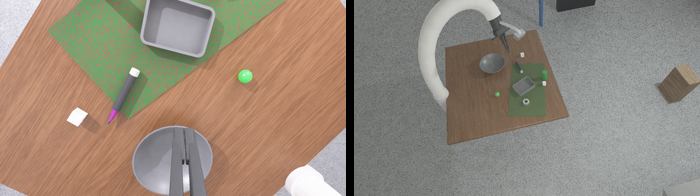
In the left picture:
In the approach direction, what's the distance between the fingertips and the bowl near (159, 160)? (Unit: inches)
4.5 inches

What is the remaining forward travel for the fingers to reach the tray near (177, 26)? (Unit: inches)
9.4 inches

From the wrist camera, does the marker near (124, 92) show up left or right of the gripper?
Left

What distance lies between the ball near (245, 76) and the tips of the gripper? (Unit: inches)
9.8 inches

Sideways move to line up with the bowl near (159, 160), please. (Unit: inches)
Left by 1.5 inches

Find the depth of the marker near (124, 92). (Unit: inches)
12.8 inches

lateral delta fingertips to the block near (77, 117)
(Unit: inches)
Left by 7.4 inches

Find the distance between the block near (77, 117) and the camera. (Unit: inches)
12.8 inches

